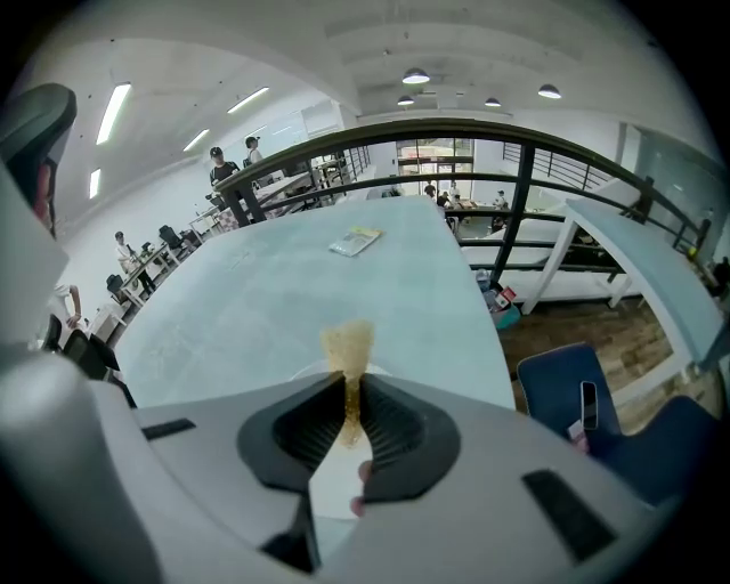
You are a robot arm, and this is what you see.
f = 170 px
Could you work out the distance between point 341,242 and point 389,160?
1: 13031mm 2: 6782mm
2
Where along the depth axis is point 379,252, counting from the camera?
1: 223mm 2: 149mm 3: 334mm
3
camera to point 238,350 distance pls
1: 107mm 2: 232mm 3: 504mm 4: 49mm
2
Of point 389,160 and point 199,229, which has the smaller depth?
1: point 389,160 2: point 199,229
2
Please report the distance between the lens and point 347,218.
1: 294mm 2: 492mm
2
